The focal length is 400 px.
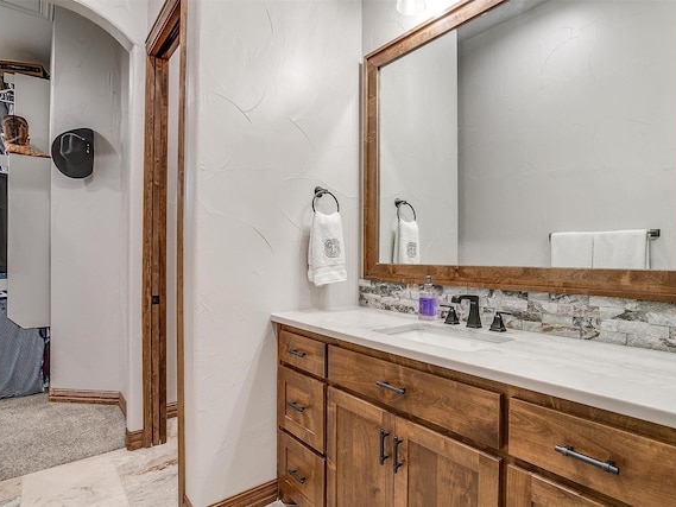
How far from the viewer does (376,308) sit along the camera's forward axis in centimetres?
209

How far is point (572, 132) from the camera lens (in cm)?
139

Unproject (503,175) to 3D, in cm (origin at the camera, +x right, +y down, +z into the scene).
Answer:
(67, -32, 161)

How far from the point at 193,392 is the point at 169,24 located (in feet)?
5.80

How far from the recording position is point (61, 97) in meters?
2.99

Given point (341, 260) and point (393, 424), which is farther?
point (341, 260)

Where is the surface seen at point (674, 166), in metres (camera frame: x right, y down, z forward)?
(0.98, -0.25, 1.14)

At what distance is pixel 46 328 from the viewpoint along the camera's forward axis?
126 inches

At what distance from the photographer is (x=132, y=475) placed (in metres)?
2.07

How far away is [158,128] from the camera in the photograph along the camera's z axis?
2398 mm

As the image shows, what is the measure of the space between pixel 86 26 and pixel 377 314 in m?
3.08

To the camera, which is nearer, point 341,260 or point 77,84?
point 341,260

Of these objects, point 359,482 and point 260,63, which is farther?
point 260,63

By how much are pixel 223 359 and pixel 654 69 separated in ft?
5.98

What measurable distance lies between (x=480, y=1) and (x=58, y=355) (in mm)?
3484

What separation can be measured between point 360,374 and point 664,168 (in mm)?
1130

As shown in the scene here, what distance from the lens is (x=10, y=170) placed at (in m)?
3.01

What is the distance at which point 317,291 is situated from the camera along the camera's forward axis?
2013mm

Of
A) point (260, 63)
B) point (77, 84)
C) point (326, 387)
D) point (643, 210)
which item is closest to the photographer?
point (643, 210)

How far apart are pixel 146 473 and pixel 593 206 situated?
7.78 feet

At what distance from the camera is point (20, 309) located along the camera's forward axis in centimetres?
306

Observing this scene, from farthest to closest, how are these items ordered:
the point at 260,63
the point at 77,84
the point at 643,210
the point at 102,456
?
the point at 77,84
the point at 102,456
the point at 260,63
the point at 643,210

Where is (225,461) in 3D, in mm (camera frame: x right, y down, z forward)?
(-476, 878, 1708)
